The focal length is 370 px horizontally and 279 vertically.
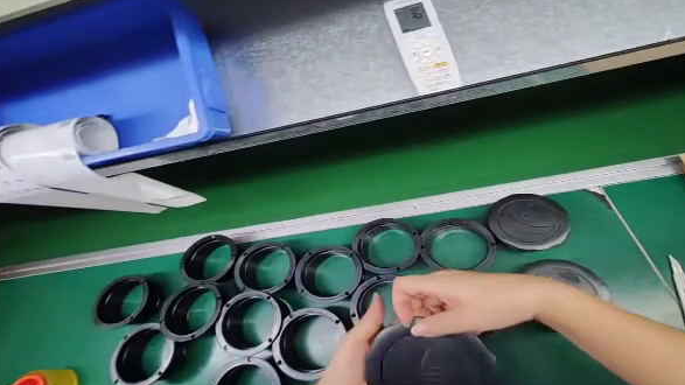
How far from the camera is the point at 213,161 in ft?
3.746

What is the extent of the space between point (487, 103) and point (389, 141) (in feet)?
0.867

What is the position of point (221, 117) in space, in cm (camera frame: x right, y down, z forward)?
(-14.0, -11.8, 43.3)

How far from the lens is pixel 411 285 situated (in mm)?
366

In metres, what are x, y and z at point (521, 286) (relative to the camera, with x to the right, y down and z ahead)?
(0.154, 0.104, 0.326)

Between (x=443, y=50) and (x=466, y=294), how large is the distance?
0.318 m

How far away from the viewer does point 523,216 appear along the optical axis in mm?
587

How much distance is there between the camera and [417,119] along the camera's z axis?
2.858ft

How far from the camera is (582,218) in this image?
612mm

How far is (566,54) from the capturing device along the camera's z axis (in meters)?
0.349

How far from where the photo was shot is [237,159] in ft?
3.609

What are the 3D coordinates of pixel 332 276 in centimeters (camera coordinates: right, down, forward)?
(-1.4, 20.9, 75.8)

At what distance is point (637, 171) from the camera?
612 millimetres

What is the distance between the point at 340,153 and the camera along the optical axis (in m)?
0.997
